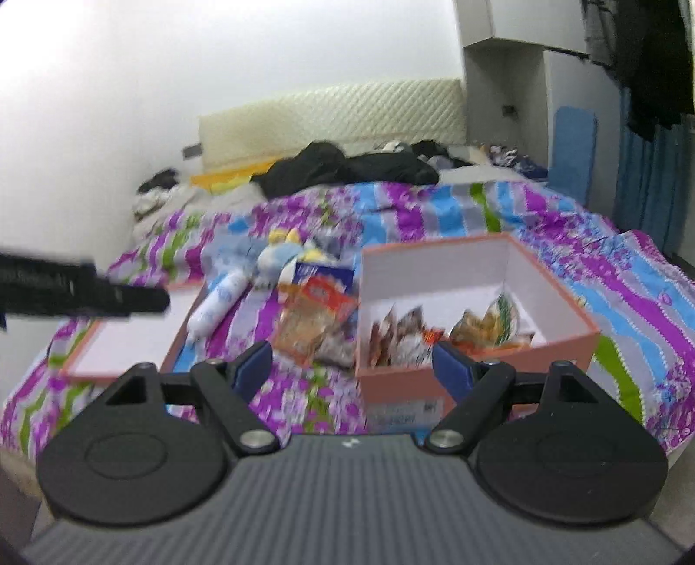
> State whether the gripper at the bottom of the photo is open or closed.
The gripper is open, with its two jaws apart.
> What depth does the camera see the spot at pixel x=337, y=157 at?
~1.25 m
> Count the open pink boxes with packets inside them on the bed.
One
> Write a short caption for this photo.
Gripper facing a bed with a box of packets
